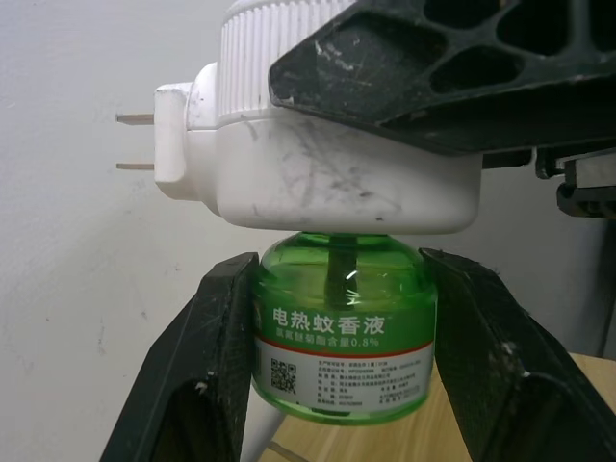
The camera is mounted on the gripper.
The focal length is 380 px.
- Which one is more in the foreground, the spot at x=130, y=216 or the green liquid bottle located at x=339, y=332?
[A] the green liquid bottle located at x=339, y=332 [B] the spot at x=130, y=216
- [A] the green liquid bottle located at x=339, y=332
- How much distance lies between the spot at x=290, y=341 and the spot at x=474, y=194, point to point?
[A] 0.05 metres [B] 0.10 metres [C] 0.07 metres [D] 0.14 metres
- [A] 0.05 metres
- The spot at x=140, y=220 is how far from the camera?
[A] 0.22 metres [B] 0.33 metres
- [A] 0.22 metres
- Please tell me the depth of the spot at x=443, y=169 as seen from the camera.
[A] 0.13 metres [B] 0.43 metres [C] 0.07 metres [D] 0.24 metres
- [C] 0.07 metres
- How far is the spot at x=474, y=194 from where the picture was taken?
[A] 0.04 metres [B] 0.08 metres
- [B] 0.08 metres
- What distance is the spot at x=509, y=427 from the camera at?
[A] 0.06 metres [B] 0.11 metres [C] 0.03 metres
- [A] 0.06 metres
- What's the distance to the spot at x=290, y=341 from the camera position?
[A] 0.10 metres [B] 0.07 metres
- [B] 0.07 metres
